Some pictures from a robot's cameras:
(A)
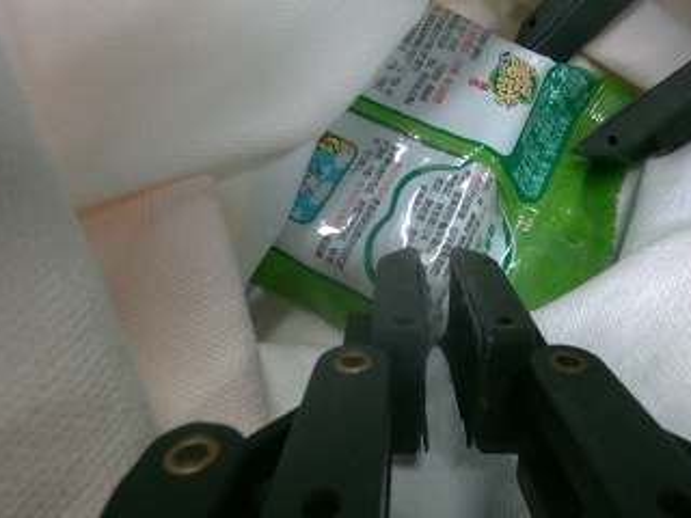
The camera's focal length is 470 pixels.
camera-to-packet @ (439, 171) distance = 12 cm.
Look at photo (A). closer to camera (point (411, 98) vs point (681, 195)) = Point (681, 195).
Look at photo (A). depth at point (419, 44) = 14 cm.
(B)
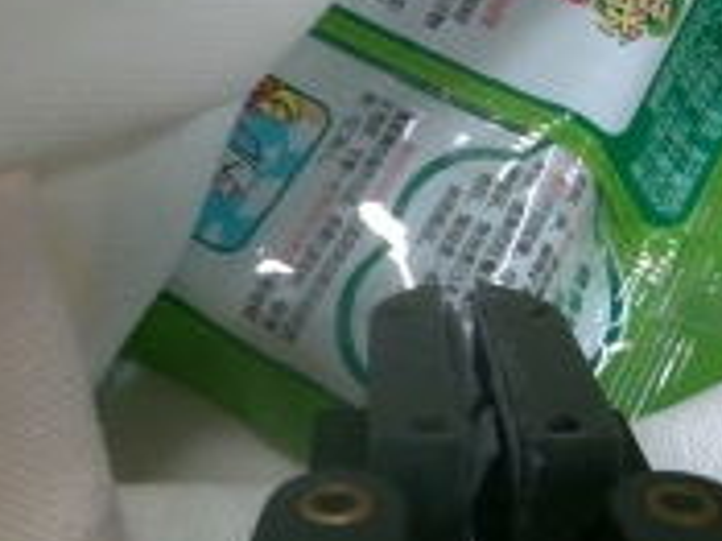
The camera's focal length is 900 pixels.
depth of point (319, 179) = 12 cm.
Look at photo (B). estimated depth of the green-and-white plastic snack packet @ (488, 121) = 13 cm.
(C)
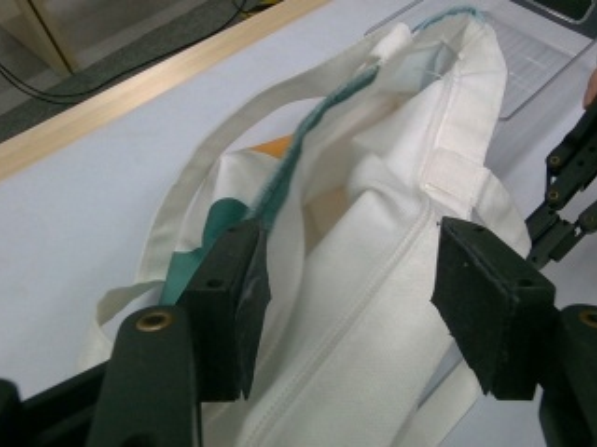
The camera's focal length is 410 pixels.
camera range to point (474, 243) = 9 cm.
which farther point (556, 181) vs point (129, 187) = Point (129, 187).
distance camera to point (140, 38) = 160 cm.
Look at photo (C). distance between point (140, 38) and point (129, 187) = 148 cm.
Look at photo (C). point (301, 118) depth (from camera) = 42 cm.
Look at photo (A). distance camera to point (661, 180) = 11 cm.
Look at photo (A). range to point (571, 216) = 13 cm.
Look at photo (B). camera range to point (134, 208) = 11 cm.
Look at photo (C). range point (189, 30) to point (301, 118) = 144 cm.
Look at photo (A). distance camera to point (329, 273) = 12 cm.
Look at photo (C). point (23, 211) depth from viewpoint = 37 cm.
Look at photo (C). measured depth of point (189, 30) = 163 cm.
